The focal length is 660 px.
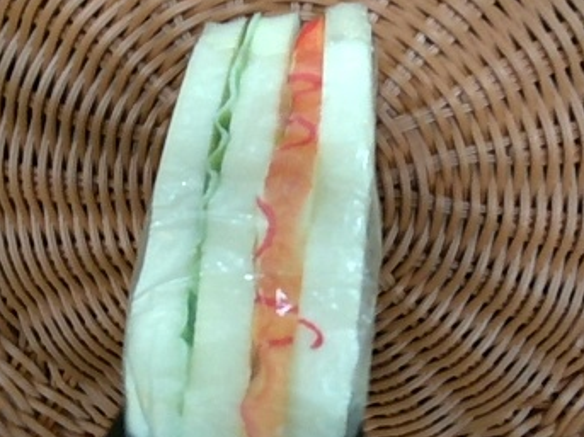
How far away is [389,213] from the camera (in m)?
0.20

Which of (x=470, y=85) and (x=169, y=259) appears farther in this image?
(x=470, y=85)

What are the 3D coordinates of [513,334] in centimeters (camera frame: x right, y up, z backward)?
(7.1, -3.7, -21.0)

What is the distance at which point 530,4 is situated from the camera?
18.3 cm

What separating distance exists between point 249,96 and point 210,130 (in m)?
0.01

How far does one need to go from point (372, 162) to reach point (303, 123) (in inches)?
0.71

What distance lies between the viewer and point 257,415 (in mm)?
128

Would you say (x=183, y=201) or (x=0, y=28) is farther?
(x=0, y=28)

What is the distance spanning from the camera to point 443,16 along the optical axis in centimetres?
18.7

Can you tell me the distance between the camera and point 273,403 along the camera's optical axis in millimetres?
129

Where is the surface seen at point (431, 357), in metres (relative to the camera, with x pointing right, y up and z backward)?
(0.045, -0.045, -0.215)

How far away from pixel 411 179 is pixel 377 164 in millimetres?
11

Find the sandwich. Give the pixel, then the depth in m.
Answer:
[256,342], 0.132 m

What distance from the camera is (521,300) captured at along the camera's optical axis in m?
0.21

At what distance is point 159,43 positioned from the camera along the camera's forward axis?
0.20m

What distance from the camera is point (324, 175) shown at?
0.14m

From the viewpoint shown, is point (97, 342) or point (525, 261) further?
point (97, 342)

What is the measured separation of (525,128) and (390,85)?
4.1 centimetres
